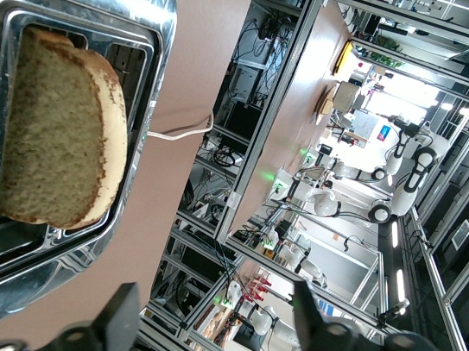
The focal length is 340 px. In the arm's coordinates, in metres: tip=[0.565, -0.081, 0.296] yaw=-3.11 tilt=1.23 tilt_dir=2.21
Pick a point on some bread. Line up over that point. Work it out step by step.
Bread: at (62, 166)
Going straight down, the gripper lands at: (95, 215)
Error right in the picture ≈ 0.008 m (as if seen from straight overhead; perspective puts the point's pixel left of the landing spot)
Error up in the picture ≈ 0.026 m
Picture right, in the arm's axes = (cos(yaw), sin(yaw)) = (cos(-3.11), sin(-3.11)) = (-1.000, -0.032)
Picture up, in the arm's axes = (-sin(yaw), cos(yaw)) = (0.032, -1.000)
Move = error right × picture right + error up × picture up = 0.008 × (-1.000, -0.032) + 0.026 × (0.032, -1.000) = (-0.007, -0.026) m
New position = tip + move = (0.565, -0.081) + (-0.007, -0.026) = (0.558, -0.107) m
Length of the move = √((-0.007)² + (-0.026)²) = 0.027 m
Lined up before moving (within 0.02 m)? 0.027 ≥ 0.02, so no
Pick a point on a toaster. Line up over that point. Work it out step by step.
Toaster: at (112, 8)
Going straight down, the gripper lands at: (95, 215)
Error right in the picture ≈ 0.085 m
Error up in the picture ≈ 0.067 m
Picture right, in the arm's axes = (cos(yaw), sin(yaw)) = (cos(-3.11), sin(-3.11)) = (-1.000, -0.032)
Picture up, in the arm's axes = (-sin(yaw), cos(yaw)) = (0.032, -1.000)
Move = error right × picture right + error up × picture up = 0.085 × (-1.000, -0.032) + 0.067 × (0.032, -1.000) = (-0.083, -0.070) m
New position = tip + move = (0.565, -0.081) + (-0.083, -0.070) = (0.482, -0.151) m
Length of the move = √((-0.083)² + (-0.070)²) = 0.109 m
Lined up before moving (within 0.02 m)? 0.109 ≥ 0.02, so no
